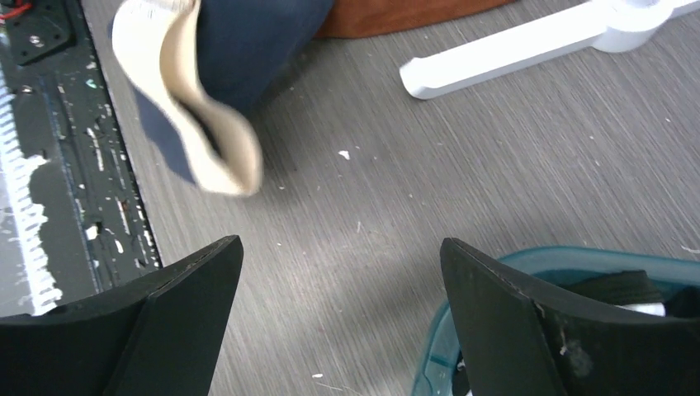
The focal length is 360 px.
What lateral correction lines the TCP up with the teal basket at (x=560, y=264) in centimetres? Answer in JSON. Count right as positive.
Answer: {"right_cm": 12.3}
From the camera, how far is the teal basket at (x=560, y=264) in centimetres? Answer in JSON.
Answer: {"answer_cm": 19.8}
